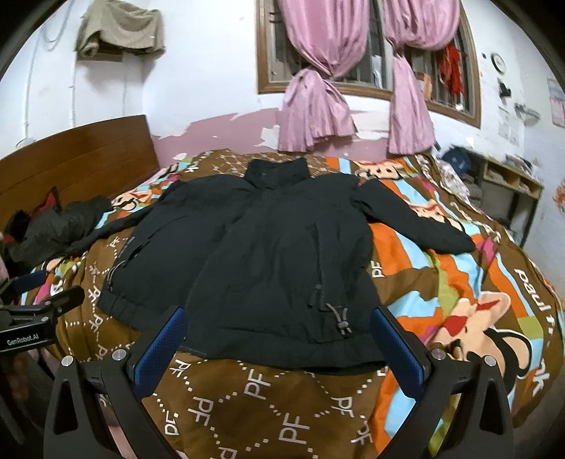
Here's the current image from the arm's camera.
Q1. What's the z-distance of the spot at (251, 86) from the camera?
A1. 1078 millimetres

Q2. The spot at (251, 86) from the spot at (217, 91), distance?
A2. 225 millimetres

Q3. Relative to the camera, is the spot at (168, 320) nearer than the spot at (227, 121)? Answer yes or no.
A3. yes

Q4. Tell me how far into the scene the spot at (275, 203) sits, measured from the camera.
A4. 418 millimetres

Q5. Estimate how far the spot at (168, 320) lies from the spot at (227, 121) in the physical scene.
A5. 1421 millimetres

